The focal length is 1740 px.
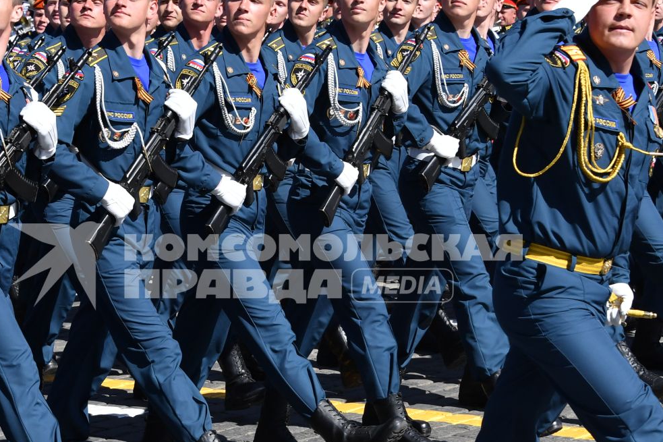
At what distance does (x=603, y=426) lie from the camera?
5048 millimetres

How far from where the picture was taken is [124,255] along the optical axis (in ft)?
21.4

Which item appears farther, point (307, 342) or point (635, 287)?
point (635, 287)

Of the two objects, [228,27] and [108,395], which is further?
[108,395]

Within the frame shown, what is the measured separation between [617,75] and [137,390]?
411 centimetres

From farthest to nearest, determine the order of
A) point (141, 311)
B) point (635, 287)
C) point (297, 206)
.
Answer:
1. point (635, 287)
2. point (297, 206)
3. point (141, 311)

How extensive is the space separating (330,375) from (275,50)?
86.3 inches

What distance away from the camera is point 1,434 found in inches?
317

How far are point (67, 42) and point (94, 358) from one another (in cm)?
169

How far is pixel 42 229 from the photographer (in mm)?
7630

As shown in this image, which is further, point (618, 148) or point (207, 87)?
point (207, 87)

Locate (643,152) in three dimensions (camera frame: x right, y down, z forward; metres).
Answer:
(0.96, -0.21, 5.43)

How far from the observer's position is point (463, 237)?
849 centimetres

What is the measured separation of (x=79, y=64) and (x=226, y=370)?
251cm

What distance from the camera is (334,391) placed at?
906 cm

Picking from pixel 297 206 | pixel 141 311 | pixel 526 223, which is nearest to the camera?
pixel 526 223

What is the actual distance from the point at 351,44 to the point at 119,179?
6.24 ft

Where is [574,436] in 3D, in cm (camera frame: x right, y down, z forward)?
(110, 97, 790)

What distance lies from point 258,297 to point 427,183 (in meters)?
1.82

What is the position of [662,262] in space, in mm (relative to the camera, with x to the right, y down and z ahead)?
(1625, 206, 8638)

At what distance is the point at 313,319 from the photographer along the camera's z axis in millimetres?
7990

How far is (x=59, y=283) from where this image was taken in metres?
7.65

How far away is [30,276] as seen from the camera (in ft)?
25.7
